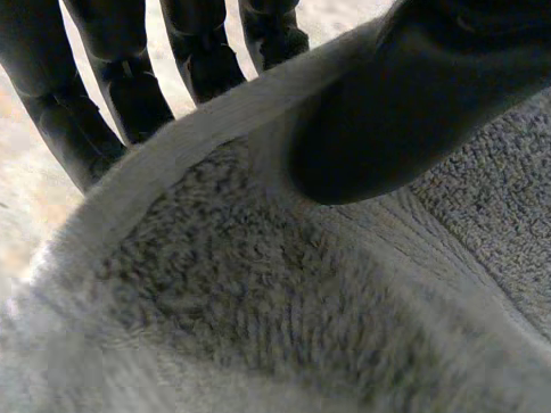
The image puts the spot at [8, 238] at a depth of 61.4 centimeters.
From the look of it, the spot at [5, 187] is 61.1 centimeters from the camera.
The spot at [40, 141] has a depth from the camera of 62.2 centimeters.
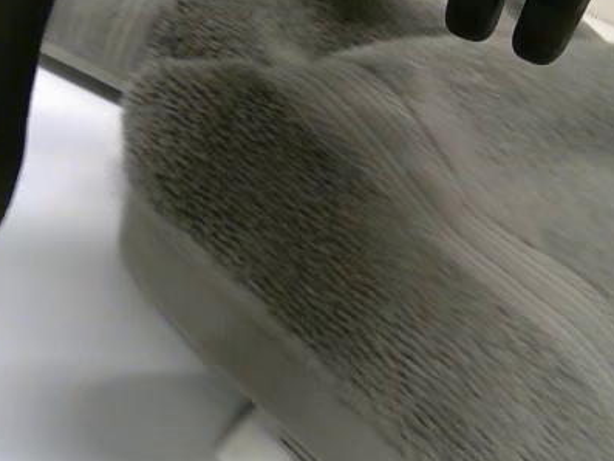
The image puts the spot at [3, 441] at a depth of 20.2 centimeters.
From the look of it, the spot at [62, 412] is 21.2 centimeters from the camera.
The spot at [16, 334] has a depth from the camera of 22.3 centimeters.
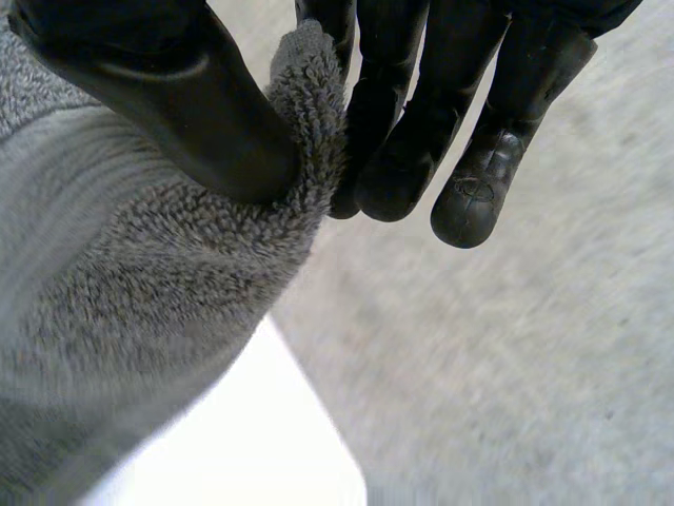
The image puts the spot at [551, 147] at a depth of 57.0 centimeters.
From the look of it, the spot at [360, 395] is 68.2 centimeters from the camera.
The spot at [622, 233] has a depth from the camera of 54.9 centimeters.
